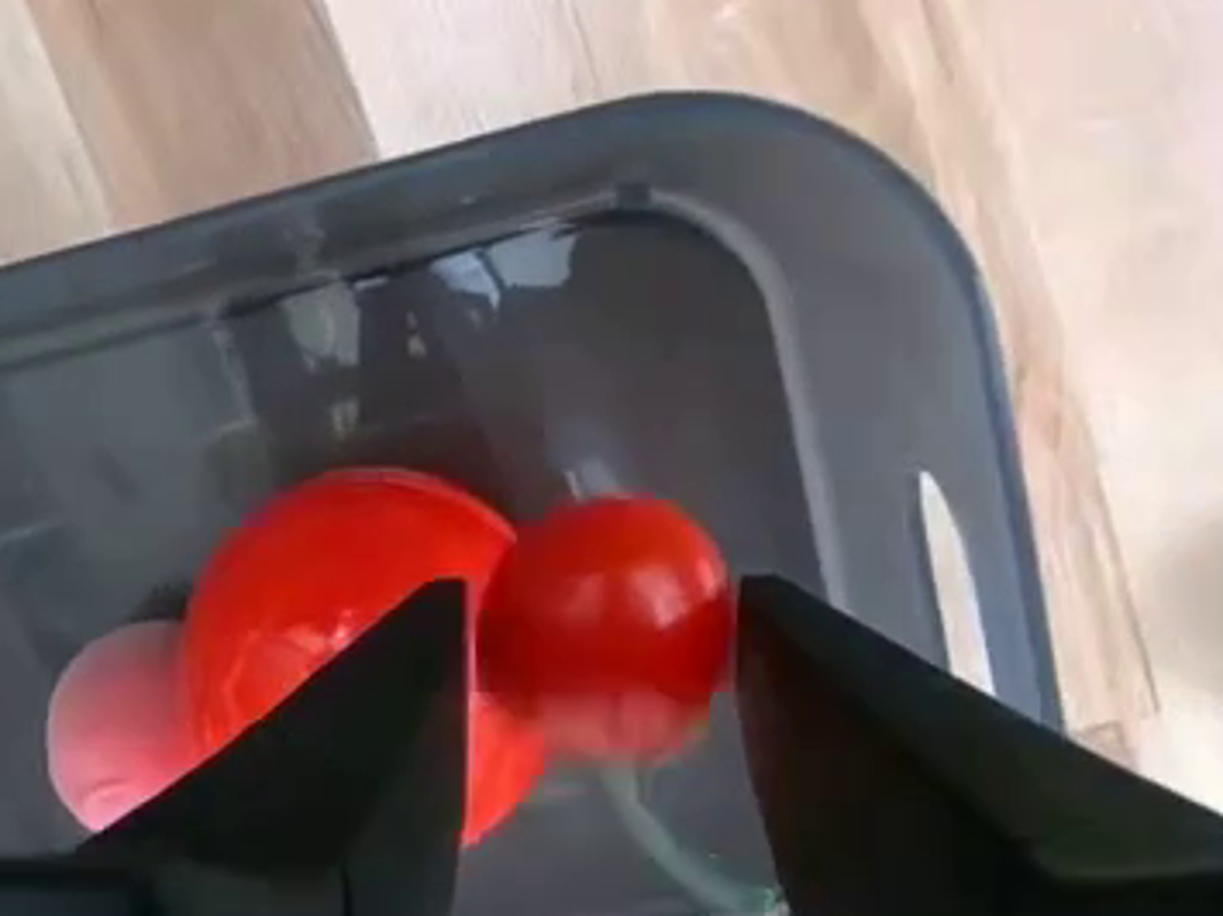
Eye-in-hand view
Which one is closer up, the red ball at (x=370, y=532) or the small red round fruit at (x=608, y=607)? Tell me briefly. The small red round fruit, by the look of it.
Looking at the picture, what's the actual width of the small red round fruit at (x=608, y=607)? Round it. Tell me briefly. Looks like 2 cm.
